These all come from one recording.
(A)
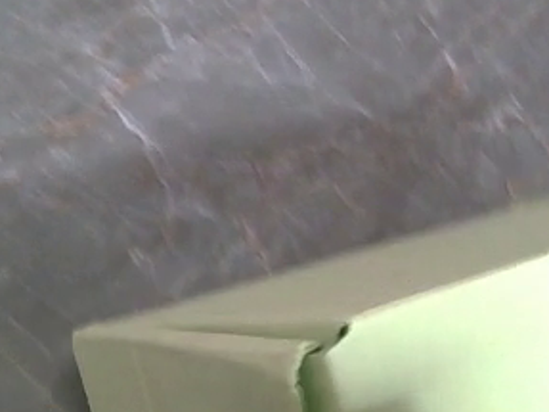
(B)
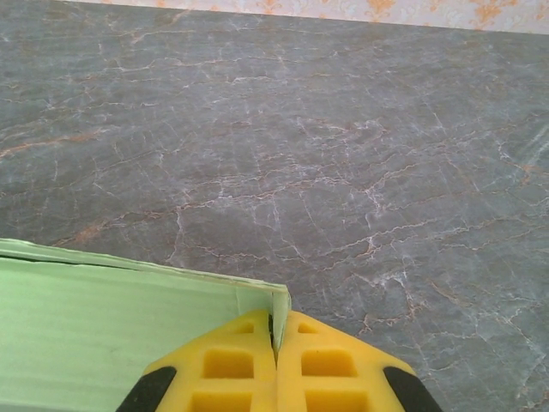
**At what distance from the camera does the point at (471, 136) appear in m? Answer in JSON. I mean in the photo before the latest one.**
{"answer_m": 0.282}

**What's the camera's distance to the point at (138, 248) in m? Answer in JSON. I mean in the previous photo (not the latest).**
{"answer_m": 0.208}

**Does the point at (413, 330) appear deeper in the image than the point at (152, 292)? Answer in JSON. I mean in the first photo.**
{"answer": false}

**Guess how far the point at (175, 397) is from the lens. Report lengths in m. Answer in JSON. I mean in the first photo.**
{"answer_m": 0.131}

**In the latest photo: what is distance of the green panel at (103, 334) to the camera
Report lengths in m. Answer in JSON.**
{"answer_m": 0.111}

